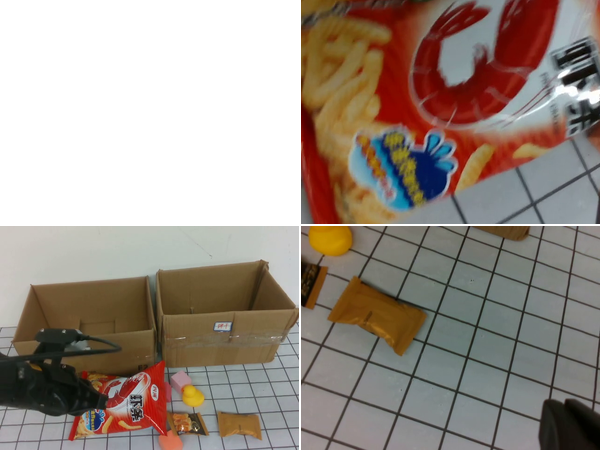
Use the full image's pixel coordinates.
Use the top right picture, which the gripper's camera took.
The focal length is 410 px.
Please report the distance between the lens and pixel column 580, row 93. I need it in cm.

22.5 cm

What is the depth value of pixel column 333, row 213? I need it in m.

0.231 m

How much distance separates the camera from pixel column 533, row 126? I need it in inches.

8.9 in

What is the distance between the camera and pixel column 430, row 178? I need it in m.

0.220 m

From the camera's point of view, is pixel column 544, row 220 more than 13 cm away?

yep

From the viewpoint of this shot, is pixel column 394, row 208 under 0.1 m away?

nope

